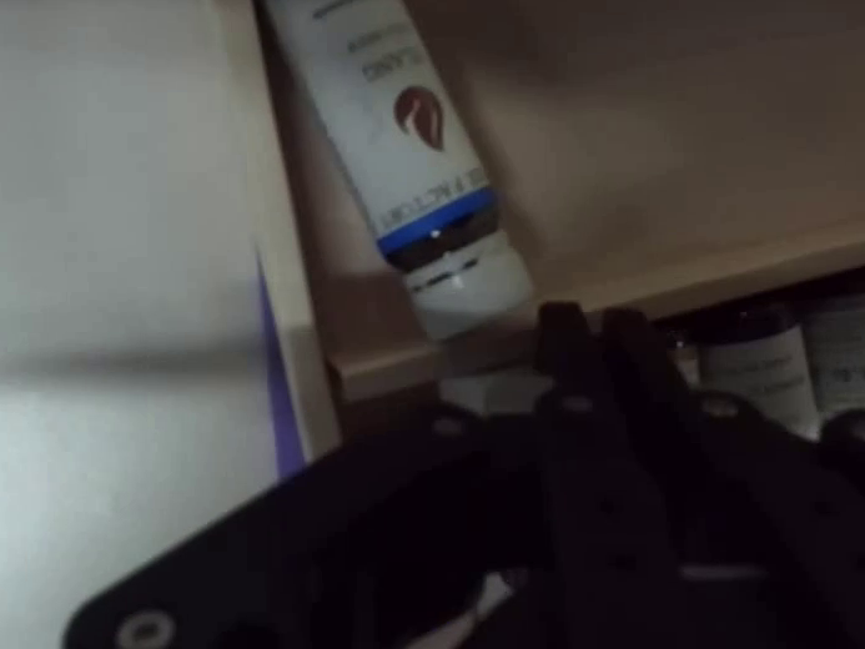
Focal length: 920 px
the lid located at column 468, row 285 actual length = 0.9in.
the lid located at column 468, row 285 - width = 0.6in.
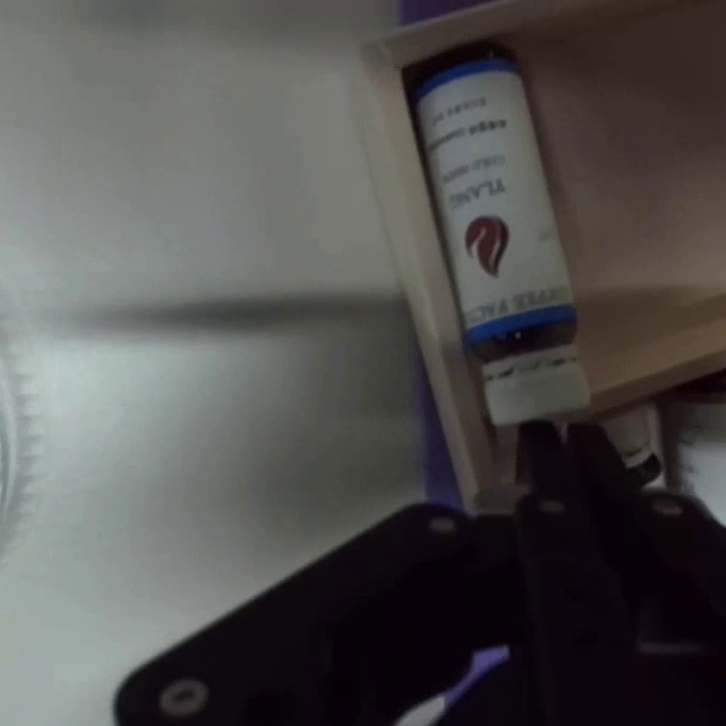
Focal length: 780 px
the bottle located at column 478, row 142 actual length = 3.2in.
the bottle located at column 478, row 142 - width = 0.9in.
